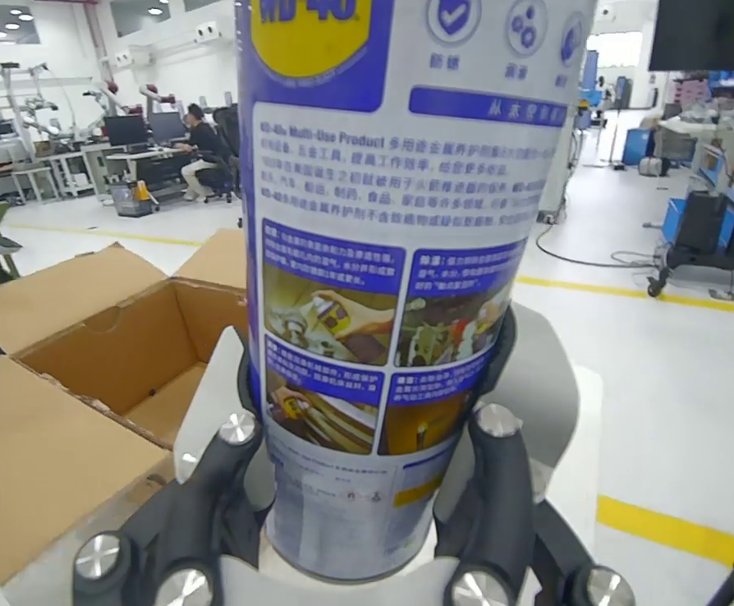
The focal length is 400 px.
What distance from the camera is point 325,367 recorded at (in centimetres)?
8.1

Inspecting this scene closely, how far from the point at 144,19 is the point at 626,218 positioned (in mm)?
7015

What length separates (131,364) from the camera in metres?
0.534

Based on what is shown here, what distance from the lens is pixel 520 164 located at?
68mm

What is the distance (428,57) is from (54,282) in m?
0.624

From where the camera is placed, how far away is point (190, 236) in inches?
138.33

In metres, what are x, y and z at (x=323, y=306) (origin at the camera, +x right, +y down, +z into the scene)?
(-0.009, 0.001, 0.076)

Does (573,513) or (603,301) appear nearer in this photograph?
(573,513)

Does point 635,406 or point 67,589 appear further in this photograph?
point 635,406

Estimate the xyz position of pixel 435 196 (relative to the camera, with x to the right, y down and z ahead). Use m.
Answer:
(0.011, -0.017, 0.065)

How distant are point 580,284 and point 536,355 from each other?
2391 mm

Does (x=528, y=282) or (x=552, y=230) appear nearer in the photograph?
(x=528, y=282)

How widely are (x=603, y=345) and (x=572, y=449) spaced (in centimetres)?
145.9

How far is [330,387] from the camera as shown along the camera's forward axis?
0.273ft

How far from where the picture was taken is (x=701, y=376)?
4.761ft

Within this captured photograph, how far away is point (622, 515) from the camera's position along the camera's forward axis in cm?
102.1

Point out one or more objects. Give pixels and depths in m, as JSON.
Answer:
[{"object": "box", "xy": [86, 373], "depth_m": 0.482}, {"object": "spray can", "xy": [397, 239], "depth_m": 0.068}]

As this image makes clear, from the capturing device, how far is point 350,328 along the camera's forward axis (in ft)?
0.250
